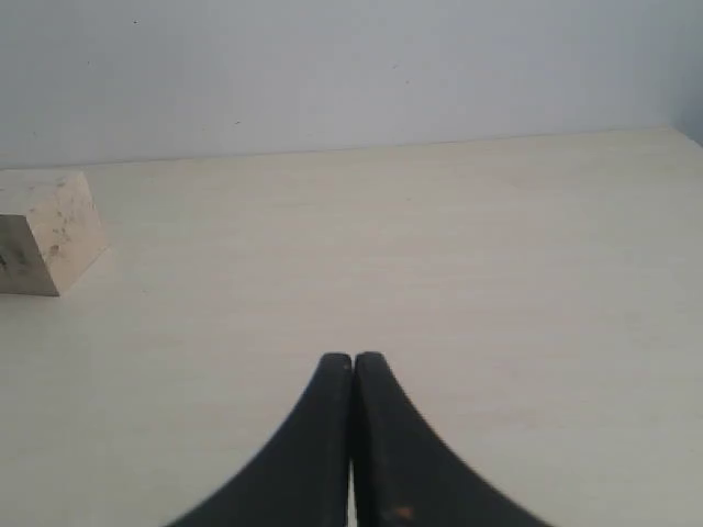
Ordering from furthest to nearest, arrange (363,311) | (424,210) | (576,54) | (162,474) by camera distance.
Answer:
(576,54)
(424,210)
(363,311)
(162,474)

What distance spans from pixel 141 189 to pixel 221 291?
0.23 metres

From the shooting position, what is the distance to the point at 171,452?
321 mm

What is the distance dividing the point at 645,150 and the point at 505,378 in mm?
415

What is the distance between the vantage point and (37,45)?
0.61 meters

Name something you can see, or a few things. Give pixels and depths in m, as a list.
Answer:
- smudged cube (47, 233): 0.434 m

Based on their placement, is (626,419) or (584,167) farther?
(584,167)

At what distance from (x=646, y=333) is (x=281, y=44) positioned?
45.8 cm

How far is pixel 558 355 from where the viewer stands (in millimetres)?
372

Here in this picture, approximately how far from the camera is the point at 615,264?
17.92 inches

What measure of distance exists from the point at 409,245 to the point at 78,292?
0.934 ft

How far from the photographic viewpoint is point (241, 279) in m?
0.46

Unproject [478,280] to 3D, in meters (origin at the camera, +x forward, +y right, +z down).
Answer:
(0.444, 0.105, 0.032)

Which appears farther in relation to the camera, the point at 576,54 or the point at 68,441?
the point at 576,54

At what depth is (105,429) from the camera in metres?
0.34

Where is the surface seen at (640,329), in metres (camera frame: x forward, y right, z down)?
(0.389, 0.207, 0.063)

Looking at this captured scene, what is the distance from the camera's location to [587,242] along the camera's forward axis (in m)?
0.48

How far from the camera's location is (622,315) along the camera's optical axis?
1.321 feet
